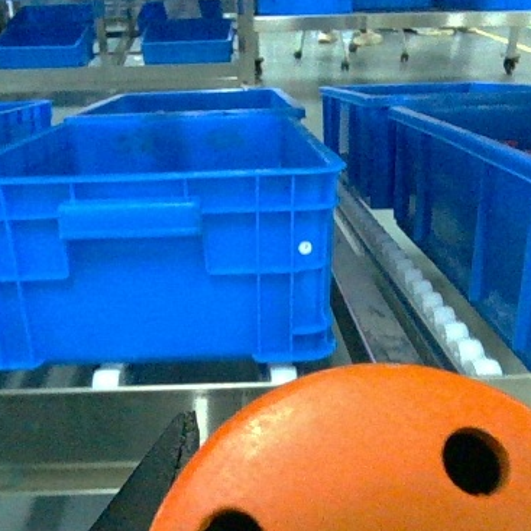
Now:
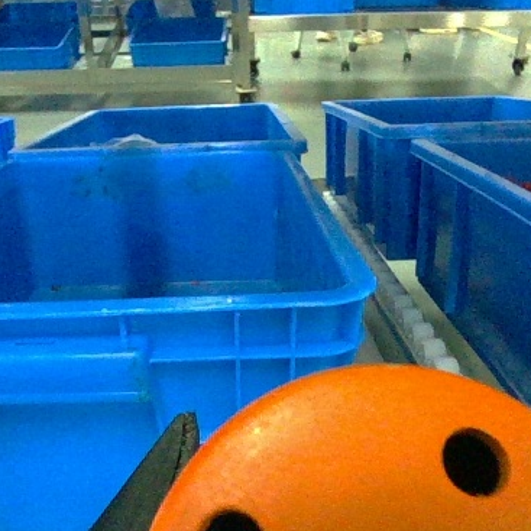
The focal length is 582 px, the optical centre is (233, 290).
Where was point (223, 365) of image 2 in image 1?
[247, 217]
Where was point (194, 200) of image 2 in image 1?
[214, 155]
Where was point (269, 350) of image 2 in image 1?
[277, 206]
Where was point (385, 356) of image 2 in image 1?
[367, 275]
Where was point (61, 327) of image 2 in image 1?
[146, 190]
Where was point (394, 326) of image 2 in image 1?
[375, 255]
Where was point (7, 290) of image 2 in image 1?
hidden
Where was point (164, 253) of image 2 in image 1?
hidden
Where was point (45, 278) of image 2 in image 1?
hidden
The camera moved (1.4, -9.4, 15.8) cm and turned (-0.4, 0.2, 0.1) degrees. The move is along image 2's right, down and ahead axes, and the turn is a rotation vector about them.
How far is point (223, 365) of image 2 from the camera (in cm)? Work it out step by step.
Same point in image 1: (247, 217)
Lens distortion: small
Corrected for the turn = (247, 217) rotated by (0.4, -0.2, -0.1) degrees = (245, 213)
Disparity in y = 213 - 365 = -152 px
Pixels from centre = 213 - 290 = -77 px
Depth = (focal length * move down - pixels from centre * move ahead) / disparity = (582 * (-9.4) - (-77) * 15.8) / (-152) = (-5470.8 - (-1216.6)) / (-152) = -4254.2 / (-152) = 28.0 cm
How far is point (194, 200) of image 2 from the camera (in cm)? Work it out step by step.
Same point in image 1: (214, 155)
Lens distortion: small
Corrected for the turn = (214, 155) rotated by (0.4, -0.2, -0.1) degrees = (212, 151)
Disparity in y = 151 - 200 = -49 px
Pixels from centre = 151 - 290 = -139 px
Depth = (focal length * move down - pixels from centre * move ahead) / disparity = (582 * (-9.4) - (-139) * 15.8) / (-49) = (-5470.8 - (-2196.2)) / (-49) = -3274.6 / (-49) = 66.8 cm
